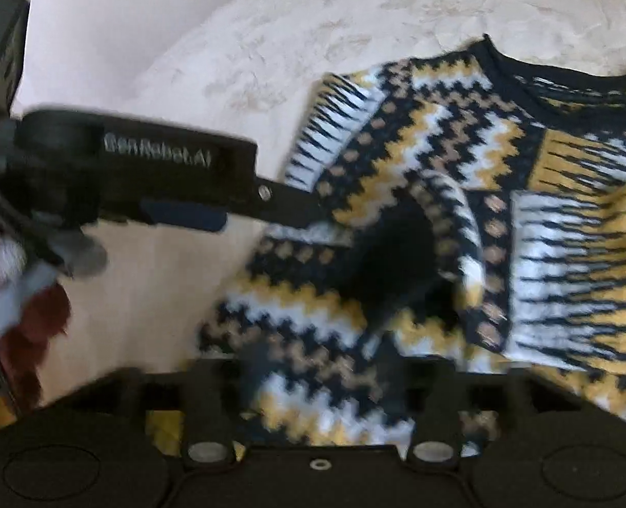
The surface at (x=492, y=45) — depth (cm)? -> 26.0 cm
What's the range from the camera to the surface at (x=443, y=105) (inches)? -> 9.8 in
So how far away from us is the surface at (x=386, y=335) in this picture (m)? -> 0.185 m
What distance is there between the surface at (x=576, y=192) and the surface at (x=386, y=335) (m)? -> 0.137 m
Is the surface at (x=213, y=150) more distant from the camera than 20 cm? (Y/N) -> N
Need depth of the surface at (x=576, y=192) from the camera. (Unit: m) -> 0.177 m
